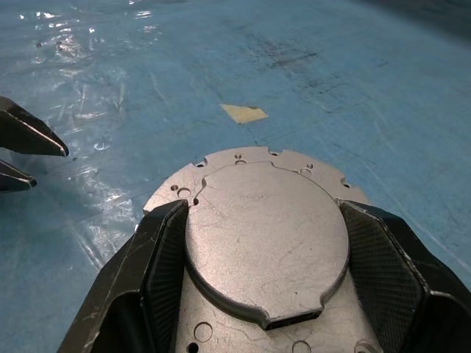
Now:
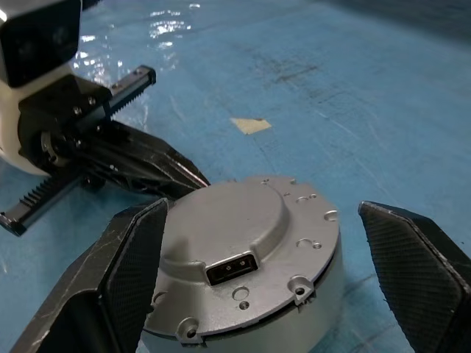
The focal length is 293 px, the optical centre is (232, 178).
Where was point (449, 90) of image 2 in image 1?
[455, 91]
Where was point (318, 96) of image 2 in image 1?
[318, 86]
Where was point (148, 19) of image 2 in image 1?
out of view
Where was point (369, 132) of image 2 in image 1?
[374, 130]
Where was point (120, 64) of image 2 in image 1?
[92, 31]
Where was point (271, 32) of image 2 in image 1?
[265, 11]
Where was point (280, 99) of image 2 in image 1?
[276, 86]
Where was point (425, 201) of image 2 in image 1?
[438, 214]
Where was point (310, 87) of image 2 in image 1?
[310, 76]
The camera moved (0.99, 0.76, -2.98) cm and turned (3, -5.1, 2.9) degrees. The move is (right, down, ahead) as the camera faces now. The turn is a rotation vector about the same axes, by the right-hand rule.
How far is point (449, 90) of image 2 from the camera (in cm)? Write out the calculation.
Match in image 1: (455, 91)
Lens distortion: small
Without the rotation = (455, 91) rotated by (-3, 5.1, -2.9) degrees = (490, 89)
Parallax in x = 490 - 449 = 41 px
Pixels from centre = 490 - 232 = 258 px
Depth = (focal length × move right - pixels from centre × move ahead) / parallax = (293 × 0.99 - 258 × (-2.98)) / 41 = (290.07 - (-768.84)) / 41 = 1058.91 / 41 = 25.8 cm
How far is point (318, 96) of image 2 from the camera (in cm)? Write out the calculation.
Match in image 1: (318, 86)
Lens distortion: small
Without the rotation = (318, 86) rotated by (-3, 5.1, -2.9) degrees = (341, 95)
Parallax in x = 341 - 318 = 23 px
Pixels from centre = 341 - 232 = 109 px
Depth = (focal length × move right - pixels from centre × move ahead) / parallax = (293 × 0.99 - 109 × (-2.98)) / 23 = (290.07 - (-324.82)) / 23 = 614.89 / 23 = 26.7 cm
